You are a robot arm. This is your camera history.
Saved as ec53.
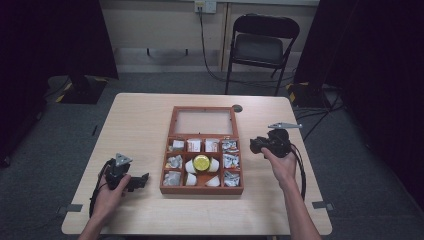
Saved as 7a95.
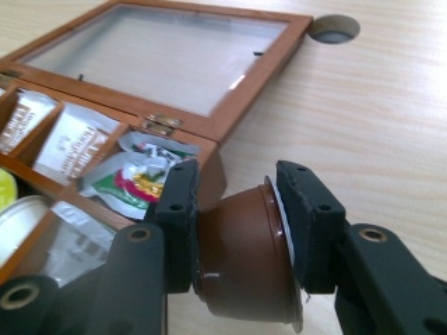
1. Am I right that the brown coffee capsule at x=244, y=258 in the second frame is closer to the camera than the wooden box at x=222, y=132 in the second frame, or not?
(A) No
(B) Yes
(B) Yes
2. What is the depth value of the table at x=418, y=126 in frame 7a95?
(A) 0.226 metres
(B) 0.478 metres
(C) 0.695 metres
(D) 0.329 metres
(A) 0.226 metres
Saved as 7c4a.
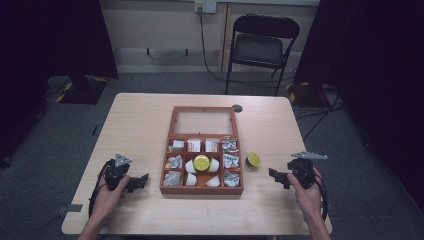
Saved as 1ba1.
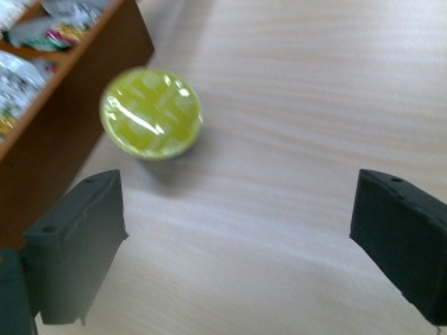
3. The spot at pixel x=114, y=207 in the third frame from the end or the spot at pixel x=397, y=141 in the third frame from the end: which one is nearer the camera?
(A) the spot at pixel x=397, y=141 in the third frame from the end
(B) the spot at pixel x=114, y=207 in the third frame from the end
(B) the spot at pixel x=114, y=207 in the third frame from the end
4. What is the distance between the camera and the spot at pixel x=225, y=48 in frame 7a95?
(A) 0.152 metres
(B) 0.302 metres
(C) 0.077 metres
(B) 0.302 metres
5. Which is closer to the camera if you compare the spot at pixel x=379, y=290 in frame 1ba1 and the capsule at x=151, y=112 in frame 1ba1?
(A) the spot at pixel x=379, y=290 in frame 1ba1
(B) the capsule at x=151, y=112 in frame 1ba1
(A) the spot at pixel x=379, y=290 in frame 1ba1
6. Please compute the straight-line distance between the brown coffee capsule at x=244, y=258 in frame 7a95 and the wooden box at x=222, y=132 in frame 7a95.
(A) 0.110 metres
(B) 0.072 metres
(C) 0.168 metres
(A) 0.110 metres
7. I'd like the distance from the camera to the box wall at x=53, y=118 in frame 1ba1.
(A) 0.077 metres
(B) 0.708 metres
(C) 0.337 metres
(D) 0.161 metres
(D) 0.161 metres
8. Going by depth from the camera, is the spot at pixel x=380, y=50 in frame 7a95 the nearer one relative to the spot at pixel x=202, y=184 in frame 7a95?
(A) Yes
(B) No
(B) No
